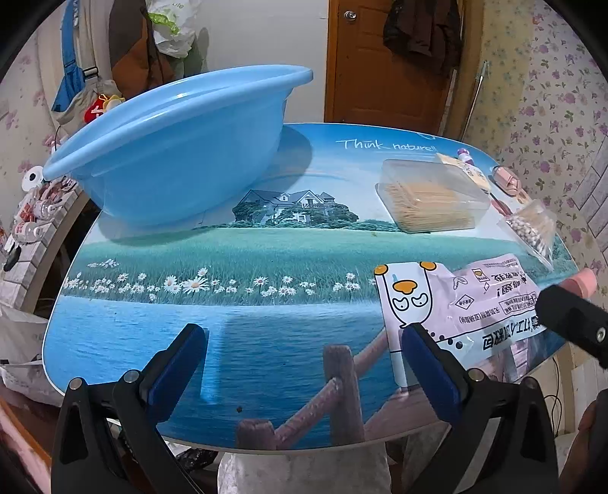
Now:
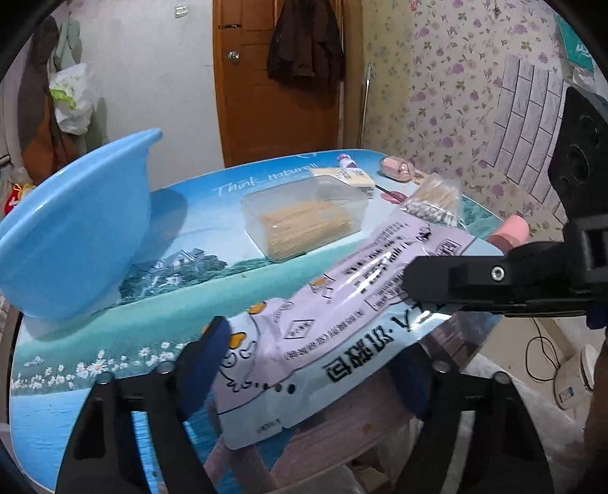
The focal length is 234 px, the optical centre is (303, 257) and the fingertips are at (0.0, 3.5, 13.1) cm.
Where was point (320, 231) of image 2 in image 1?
[446, 217]
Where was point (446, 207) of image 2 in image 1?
[541, 235]
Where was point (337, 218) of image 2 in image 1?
[462, 211]
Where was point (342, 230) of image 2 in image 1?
[462, 223]
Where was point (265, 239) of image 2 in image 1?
[396, 207]
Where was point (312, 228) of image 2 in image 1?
[441, 212]
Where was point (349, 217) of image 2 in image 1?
[471, 214]
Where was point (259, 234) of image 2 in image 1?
[390, 199]
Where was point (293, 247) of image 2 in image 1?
[423, 223]
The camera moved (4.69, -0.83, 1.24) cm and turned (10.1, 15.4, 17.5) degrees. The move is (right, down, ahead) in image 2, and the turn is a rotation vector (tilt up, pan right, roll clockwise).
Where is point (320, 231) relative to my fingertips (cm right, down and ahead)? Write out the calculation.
Match in image 1: (446, 217)
Lens distortion: too large to triangulate
Estimated depth ≈ 18.5 cm
Right of the camera = (x - centre x) · depth / focal length = (320 - 303) · 18.5 / 234 = 1.3 cm
Down from the camera = (y - centre y) · depth / focal length = (231 - 257) · 18.5 / 234 = -2.1 cm
From the fingertips = (right, down, depth) - fingertips = (1.3, -2.1, 18.5) - (0.0, 3.5, 13.1) = (1.3, -5.6, 5.4) cm
Between the fingers? no
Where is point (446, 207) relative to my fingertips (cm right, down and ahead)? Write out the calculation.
Match in image 1: (541, 235)
Lens distortion: too large to triangulate
Estimated depth ≈ 21.8 cm
Right of the camera ≈ 15.8 cm
Down from the camera ≈ -5.5 cm
From the fingertips = (right, down, depth) - fingertips = (15.8, -5.5, 21.8) - (0.0, 3.5, 13.1) = (15.8, -9.0, 8.7) cm
Between the fingers? no
